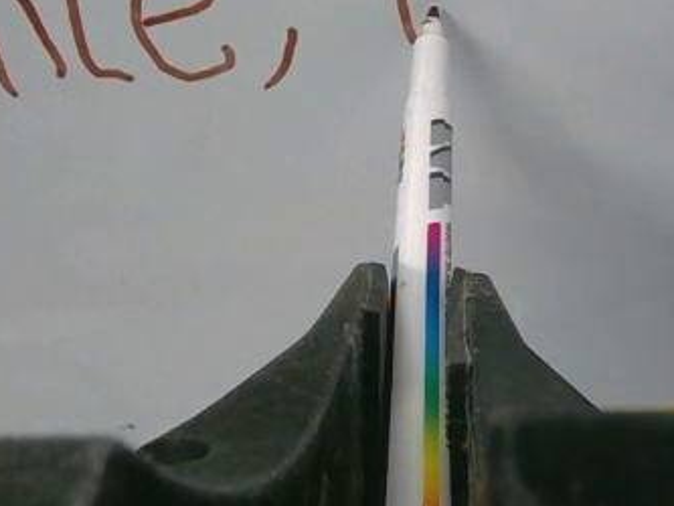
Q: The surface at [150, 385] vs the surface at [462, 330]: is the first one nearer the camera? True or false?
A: false
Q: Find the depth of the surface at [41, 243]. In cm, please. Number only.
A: 25.1
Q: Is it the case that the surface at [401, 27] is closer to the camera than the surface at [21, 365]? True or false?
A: true
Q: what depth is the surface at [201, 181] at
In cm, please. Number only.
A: 23.8
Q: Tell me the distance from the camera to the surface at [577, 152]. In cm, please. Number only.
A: 23.3
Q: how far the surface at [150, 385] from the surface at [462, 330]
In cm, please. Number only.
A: 19.2
